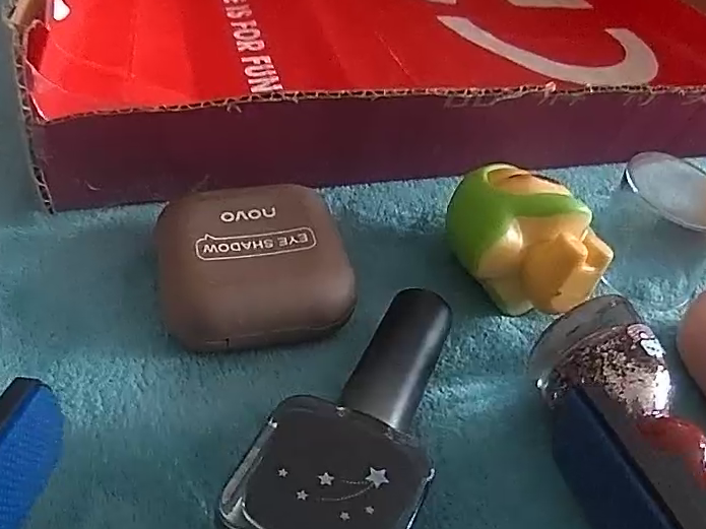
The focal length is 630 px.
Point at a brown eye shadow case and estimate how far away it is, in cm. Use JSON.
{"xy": [254, 280], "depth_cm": 14.7}
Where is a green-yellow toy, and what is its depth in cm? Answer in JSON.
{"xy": [523, 240], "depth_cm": 15.0}
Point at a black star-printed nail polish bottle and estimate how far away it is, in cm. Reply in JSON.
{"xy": [335, 478], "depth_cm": 10.6}
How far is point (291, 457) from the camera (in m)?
0.109
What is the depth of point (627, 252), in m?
0.184
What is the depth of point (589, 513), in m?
0.088
